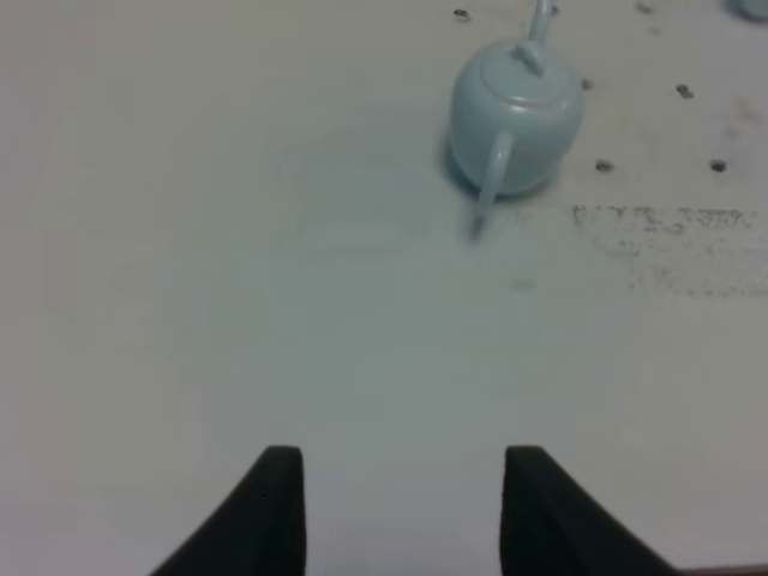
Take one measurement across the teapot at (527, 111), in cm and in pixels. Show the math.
True size ≈ 7.0 cm
Edges: (447, 134), (583, 96)
Size in pixels = √((583 - 447)² + (134 - 96)²) = 141 px
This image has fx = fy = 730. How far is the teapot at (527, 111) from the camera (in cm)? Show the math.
Depth = focal length × true size / size in pixels = 730 × 7.0 / 141 = 36.2 cm
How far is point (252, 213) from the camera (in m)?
0.398
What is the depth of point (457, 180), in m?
0.409
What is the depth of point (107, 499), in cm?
31.4
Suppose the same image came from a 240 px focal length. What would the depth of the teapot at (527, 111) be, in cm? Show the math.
Depth = focal length × true size / size in pixels = 240 × 7.0 / 141 = 11.9 cm
